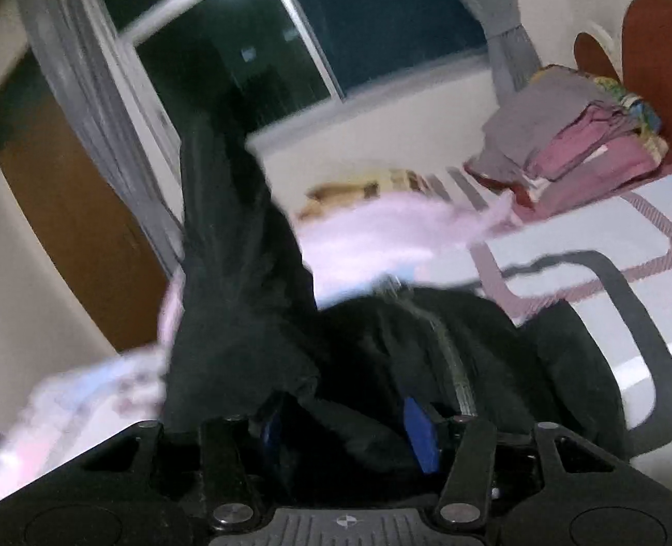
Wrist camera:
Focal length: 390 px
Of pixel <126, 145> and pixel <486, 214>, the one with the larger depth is pixel <126, 145>.
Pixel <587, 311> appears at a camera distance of twenty-eight centimetres.
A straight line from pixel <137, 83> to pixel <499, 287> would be one hundred ninety-four centimetres long.
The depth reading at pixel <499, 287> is thirty-six centimetres.
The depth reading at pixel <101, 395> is fifty-six centimetres.
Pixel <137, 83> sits one hundred fifty-eight centimetres from the camera.
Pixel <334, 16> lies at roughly one hundred forty-two centimetres from the camera.
